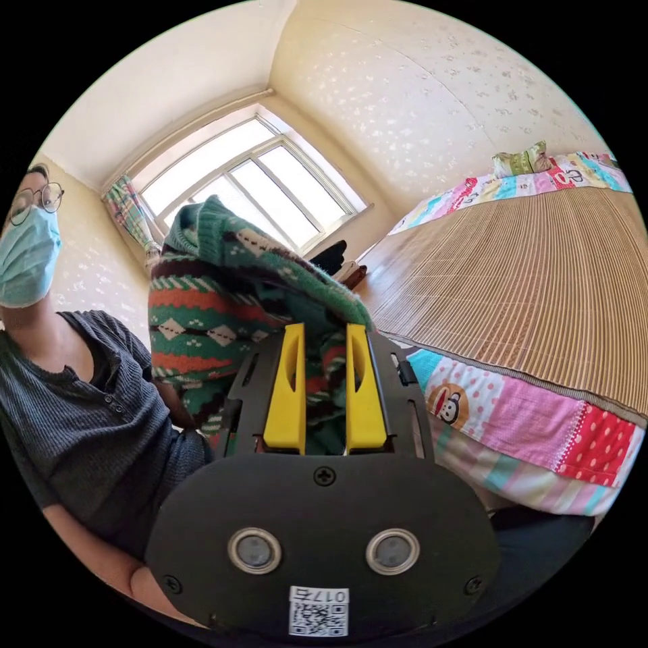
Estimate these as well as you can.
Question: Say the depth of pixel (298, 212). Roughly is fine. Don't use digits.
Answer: two hundred eight centimetres

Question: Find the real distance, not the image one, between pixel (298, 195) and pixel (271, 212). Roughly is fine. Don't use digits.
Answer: forty-two centimetres

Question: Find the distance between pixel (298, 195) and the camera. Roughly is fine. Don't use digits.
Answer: two hundred one centimetres

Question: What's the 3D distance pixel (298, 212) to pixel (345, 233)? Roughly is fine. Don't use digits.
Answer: sixty-four centimetres

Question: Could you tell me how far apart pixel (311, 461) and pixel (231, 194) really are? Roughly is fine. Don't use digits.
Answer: two hundred sixty-two centimetres

